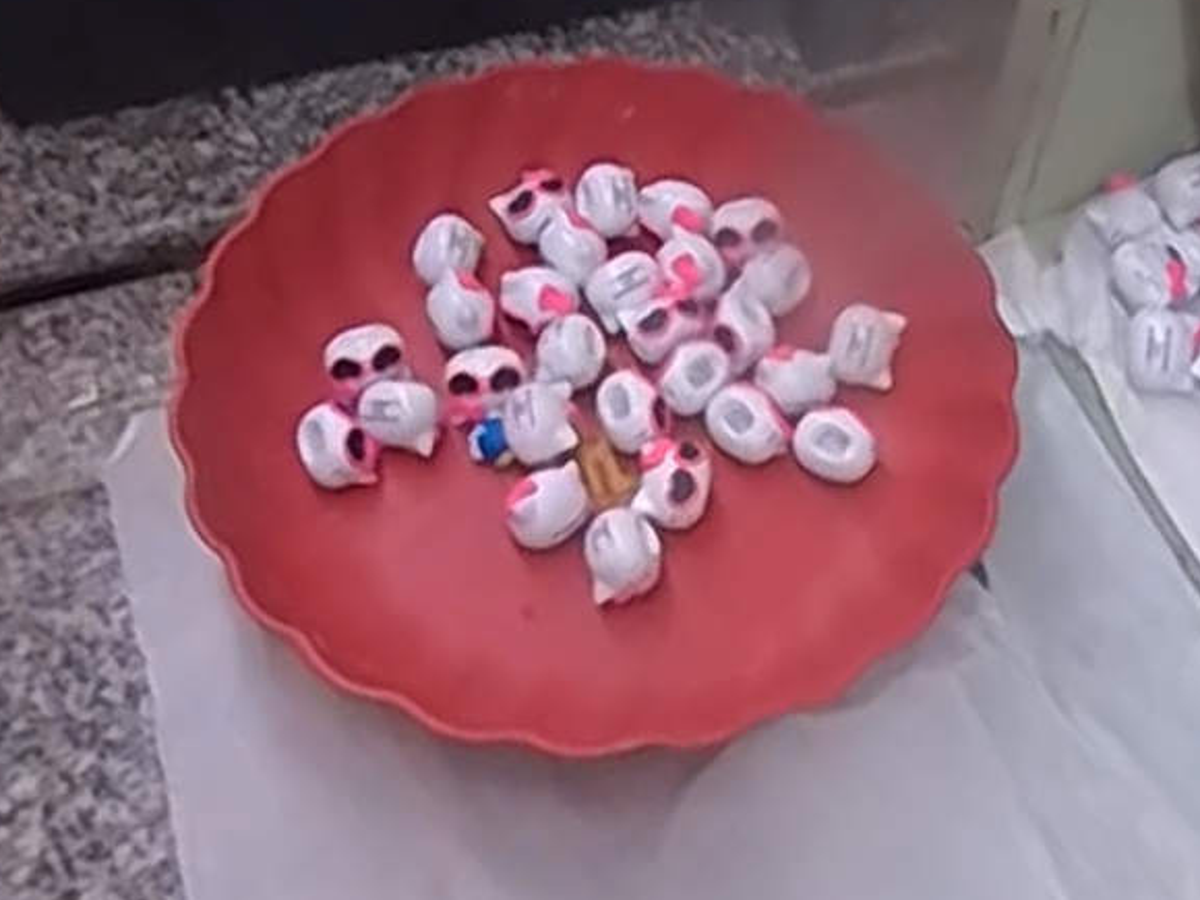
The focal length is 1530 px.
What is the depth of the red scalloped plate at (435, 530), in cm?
47.9
